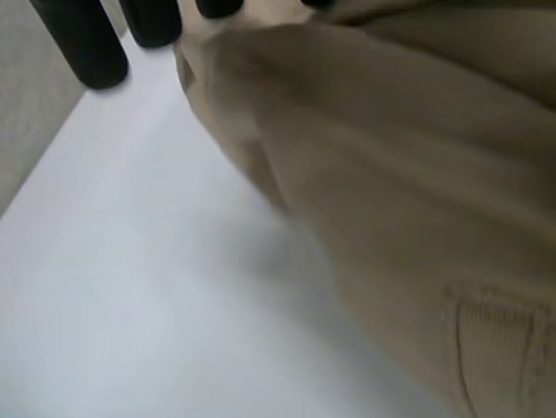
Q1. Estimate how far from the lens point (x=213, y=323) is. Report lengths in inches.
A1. 8.8 in.

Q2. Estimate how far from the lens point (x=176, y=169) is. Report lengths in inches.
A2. 12.5 in.

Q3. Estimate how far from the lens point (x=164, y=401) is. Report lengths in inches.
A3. 8.7 in.

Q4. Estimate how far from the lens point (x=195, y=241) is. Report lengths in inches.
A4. 10.4 in.

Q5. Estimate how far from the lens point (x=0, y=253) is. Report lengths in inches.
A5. 18.6 in.

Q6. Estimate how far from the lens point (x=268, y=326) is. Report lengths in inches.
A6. 8.0 in.

